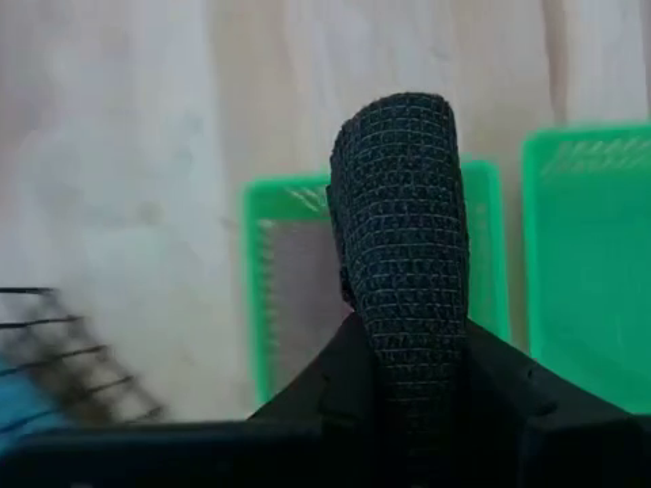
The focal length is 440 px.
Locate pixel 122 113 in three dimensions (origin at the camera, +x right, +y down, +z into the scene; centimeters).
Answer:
(-12.4, -8.1, 28.3)

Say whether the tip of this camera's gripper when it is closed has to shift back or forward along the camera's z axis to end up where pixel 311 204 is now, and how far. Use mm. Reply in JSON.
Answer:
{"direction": "forward", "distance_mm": 116}

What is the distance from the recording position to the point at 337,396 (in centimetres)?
6.3

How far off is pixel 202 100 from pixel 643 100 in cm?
24.9

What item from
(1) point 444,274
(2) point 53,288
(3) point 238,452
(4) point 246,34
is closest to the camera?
(3) point 238,452

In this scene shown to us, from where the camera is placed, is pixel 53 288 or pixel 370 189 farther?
pixel 53 288

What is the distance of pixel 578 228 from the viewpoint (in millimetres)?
226

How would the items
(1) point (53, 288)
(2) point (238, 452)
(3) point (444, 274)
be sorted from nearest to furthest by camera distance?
(2) point (238, 452), (3) point (444, 274), (1) point (53, 288)

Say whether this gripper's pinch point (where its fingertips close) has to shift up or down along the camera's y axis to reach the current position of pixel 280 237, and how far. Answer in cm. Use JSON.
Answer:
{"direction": "up", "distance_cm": 2.4}

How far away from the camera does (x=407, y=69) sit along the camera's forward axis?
24.6cm

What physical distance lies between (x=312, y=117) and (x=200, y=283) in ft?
0.397

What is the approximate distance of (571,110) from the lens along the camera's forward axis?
0.227m

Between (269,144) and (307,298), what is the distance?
94 millimetres

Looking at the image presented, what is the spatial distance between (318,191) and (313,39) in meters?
0.105

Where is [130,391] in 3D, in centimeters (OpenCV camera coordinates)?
(-12.1, 9.2, 28.6)

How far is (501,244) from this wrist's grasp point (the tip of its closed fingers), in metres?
0.101

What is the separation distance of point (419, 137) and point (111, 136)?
0.252 metres

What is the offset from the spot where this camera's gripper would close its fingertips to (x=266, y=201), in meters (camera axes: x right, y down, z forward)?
(-0.047, -0.040, 0.101)

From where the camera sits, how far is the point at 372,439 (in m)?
0.072

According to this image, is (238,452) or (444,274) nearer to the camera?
(238,452)

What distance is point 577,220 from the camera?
22.6cm

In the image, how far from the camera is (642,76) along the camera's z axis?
0.218 metres

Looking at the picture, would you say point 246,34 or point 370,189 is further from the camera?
point 246,34

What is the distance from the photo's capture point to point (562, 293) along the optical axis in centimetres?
23.0

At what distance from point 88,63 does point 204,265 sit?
0.146 m

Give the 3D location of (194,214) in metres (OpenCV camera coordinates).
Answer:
(-0.079, -0.018, 0.275)

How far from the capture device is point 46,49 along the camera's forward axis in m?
0.293
